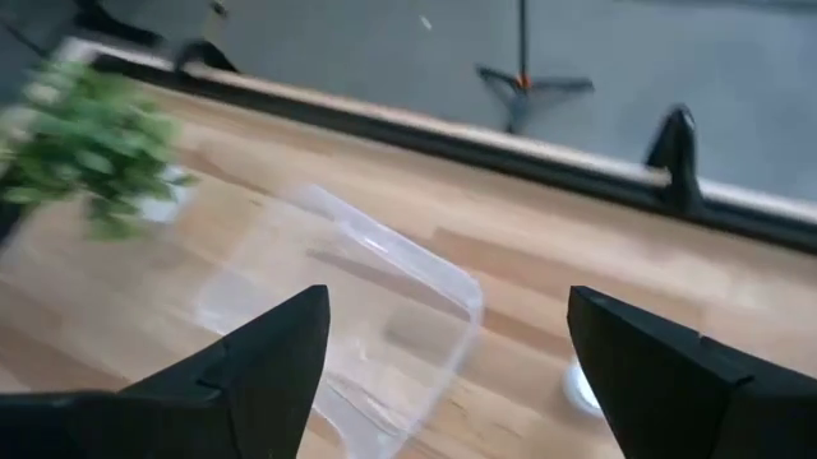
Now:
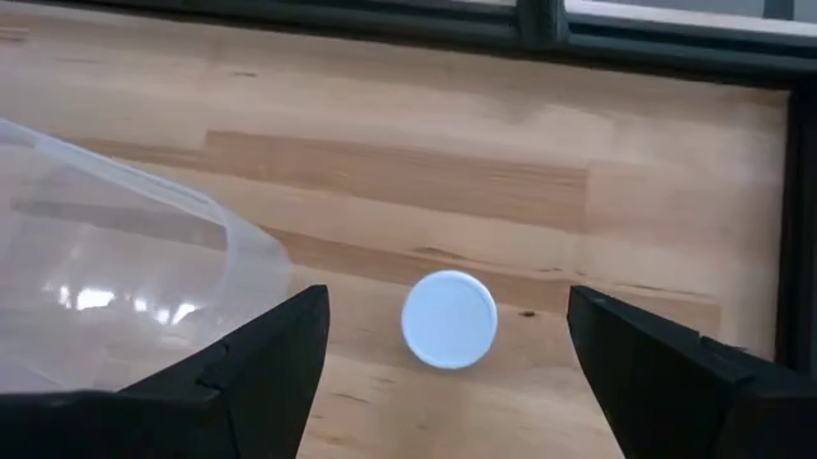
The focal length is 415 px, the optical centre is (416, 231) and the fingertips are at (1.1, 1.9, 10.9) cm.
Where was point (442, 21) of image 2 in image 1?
[608, 185]
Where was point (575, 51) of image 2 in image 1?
[704, 220]
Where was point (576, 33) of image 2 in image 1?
[707, 210]
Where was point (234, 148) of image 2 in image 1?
[450, 242]
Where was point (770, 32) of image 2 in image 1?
out of view
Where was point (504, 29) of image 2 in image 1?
[653, 199]
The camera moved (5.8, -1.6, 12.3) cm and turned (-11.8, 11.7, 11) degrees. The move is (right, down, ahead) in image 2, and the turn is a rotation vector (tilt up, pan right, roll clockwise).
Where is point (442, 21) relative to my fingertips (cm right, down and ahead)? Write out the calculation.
Same point in image 1: (608, 185)
Lens distortion: small
Corrected for the turn = (608, 185) rotated by (11.8, -11.7, -11) degrees = (500, 74)
Parallax in x = 500 - 442 = 58 px
Pixels from centre = 500 - 416 = 84 px
Depth = (focal length · move right - pixels from centre · move ahead) / parallax = (415 · 5.8 - 84 · 12.3) / 58 = (2407 - 1033.2) / 58 = 1373.8 / 58 = 23.7 cm
Right of the camera ≈ 1.5 cm
Down from the camera ≈ -12.1 cm
From the fingertips = (right, down, depth) - fingertips = (1.5, -12.1, 23.7) - (1.1, 1.9, 10.9) = (0.4, -14.0, 12.8) cm
Between the fingers? no
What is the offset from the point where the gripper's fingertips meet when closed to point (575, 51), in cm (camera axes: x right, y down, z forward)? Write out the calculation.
Same point in image 1: (704, 220)
Lens distortion: small
Corrected for the turn = (704, 220) rotated by (11.8, -11.7, -11) degrees = (587, 95)
Parallax in y = 95 - 51 = 44 px
Pixels from centre = 95 - 231 = -136 px
Depth = (focal length · move down - pixels from centre · move ahead) / parallax = (415 · (-1.6) - (-136) · 12.3) / 44 = (-664 - (-1672.8)) / 44 = 1008.8 / 44 = 22.9 cm
Right of the camera = (x - centre x) · depth / focal length = (575 - 416) · 22.9 / 415 = 8.8 cm
Down from the camera = (y - centre y) · depth / focal length = (51 - 231) · 22.9 / 415 = -9.9 cm
From the fingertips = (right, down, depth) - fingertips = (8.8, -9.9, 22.9) - (1.1, 1.9, 10.9) = (7.7, -11.8, 12.0) cm
Between the fingers? no
